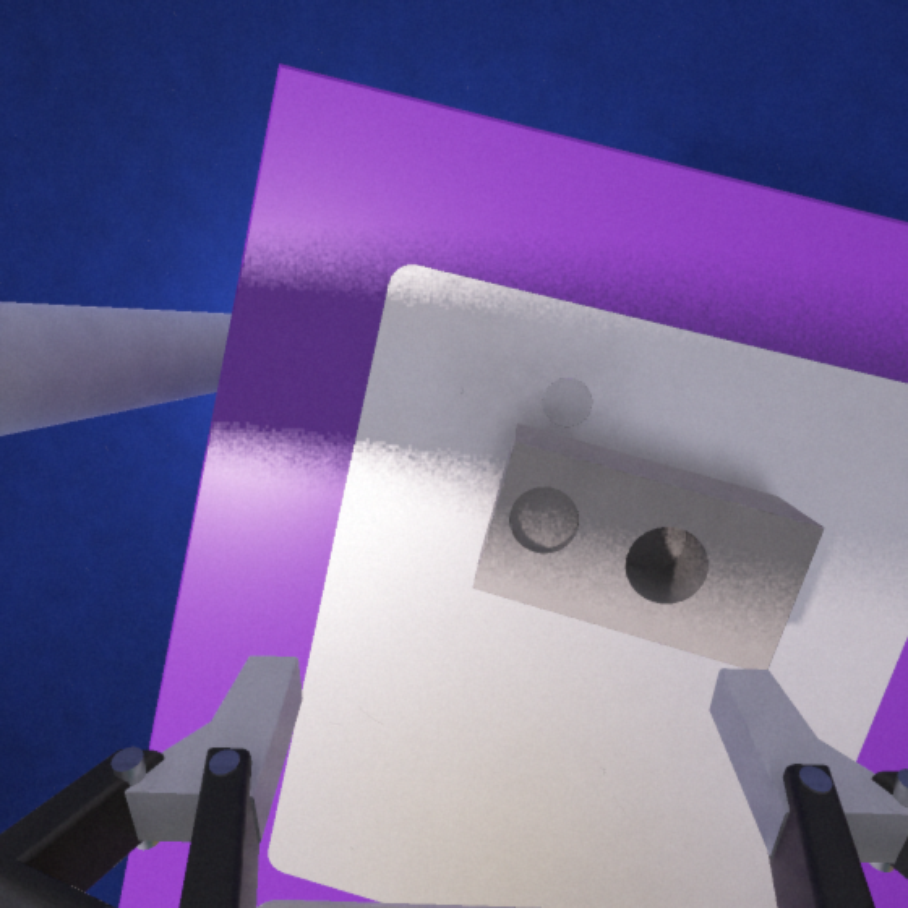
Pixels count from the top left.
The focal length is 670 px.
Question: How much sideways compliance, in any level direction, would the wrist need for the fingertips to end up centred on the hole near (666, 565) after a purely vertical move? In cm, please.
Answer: 6.9

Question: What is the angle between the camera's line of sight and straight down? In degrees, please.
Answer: 12

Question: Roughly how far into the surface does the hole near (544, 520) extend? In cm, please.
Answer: 0.7

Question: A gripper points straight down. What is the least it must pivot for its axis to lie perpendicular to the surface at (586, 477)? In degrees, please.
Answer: 0

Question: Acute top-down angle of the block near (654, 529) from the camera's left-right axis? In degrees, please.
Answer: 15

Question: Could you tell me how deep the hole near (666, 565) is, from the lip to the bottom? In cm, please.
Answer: 4.1

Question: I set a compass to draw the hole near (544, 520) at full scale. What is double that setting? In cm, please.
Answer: 2.9

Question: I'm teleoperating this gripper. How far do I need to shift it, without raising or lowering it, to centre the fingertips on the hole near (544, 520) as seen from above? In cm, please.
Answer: 1.6

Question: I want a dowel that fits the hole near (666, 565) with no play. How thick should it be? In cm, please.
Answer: 3.4

